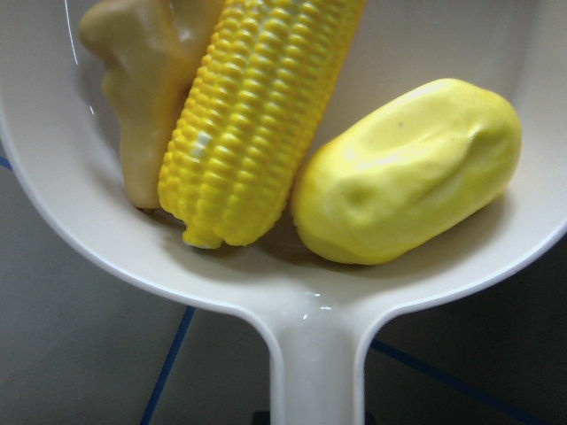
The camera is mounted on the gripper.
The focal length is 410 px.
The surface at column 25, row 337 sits 512 mm from the camera.
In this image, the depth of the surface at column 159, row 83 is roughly 169 mm.
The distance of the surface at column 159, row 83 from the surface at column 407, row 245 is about 118 mm.
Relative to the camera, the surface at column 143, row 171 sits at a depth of 179 mm.
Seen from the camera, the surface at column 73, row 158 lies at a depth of 172 mm.
